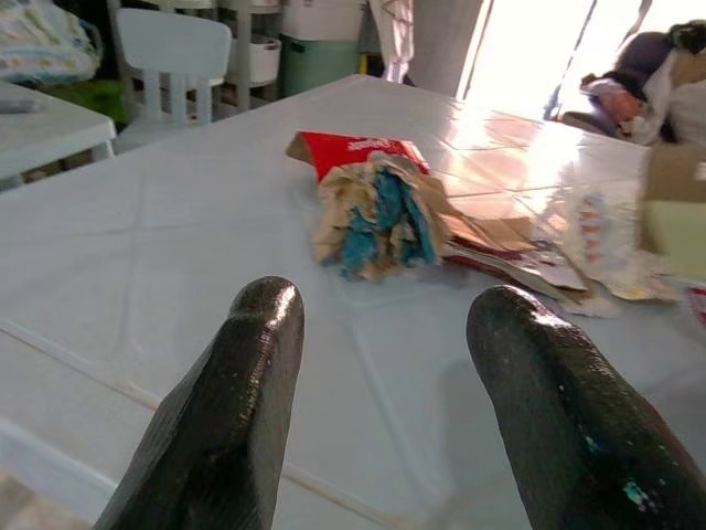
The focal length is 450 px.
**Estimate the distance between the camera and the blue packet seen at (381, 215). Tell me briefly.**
25.2cm from the camera.

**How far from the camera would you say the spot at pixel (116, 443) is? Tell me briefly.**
Somewhere near 16.0cm.

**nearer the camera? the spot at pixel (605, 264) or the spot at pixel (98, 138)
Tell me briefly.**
That's the spot at pixel (605, 264).

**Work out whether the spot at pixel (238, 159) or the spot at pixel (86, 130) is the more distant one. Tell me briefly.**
I think the spot at pixel (86, 130).

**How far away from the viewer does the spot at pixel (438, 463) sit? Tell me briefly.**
Maybe 17.6cm.

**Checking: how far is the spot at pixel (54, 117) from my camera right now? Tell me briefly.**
Somewhere near 102.4cm.

